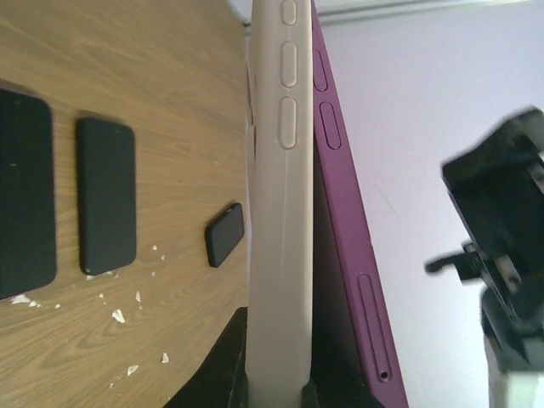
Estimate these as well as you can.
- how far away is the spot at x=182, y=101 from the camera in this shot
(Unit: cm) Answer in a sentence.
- The range from the camera to the spot at x=182, y=101 is 47.1 cm.
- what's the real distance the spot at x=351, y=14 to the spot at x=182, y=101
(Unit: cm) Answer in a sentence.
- The real-world distance between the spot at x=351, y=14 and the spot at x=182, y=101 is approximately 46.5 cm.
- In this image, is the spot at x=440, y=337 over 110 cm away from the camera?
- Nope
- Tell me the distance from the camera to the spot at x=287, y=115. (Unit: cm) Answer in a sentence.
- Relative to the camera, the spot at x=287, y=115 sits at a depth of 6.6 cm.
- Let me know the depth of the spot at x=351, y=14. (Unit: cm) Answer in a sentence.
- Along the camera's viewing axis, the spot at x=351, y=14 is 71.0 cm out.
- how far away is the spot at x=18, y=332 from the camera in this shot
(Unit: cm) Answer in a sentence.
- The camera is separated from the spot at x=18, y=332 by 24.5 cm.
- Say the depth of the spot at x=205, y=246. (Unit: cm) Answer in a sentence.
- The estimated depth of the spot at x=205, y=246 from the camera is 54.6 cm.
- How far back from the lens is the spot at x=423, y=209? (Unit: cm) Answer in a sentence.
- The spot at x=423, y=209 sits 70.7 cm from the camera.
